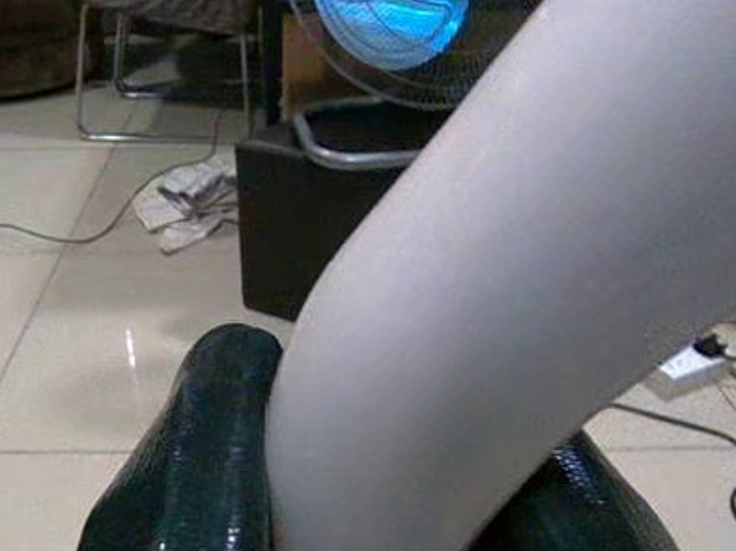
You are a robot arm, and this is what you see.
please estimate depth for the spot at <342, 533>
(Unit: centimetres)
6.3 cm
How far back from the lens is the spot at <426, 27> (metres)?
0.942 m
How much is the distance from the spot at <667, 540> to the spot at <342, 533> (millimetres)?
27 mm
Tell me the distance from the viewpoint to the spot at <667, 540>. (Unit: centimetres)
6.5 cm
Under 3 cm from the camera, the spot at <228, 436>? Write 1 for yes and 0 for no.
0
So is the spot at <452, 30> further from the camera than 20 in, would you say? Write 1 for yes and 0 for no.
1
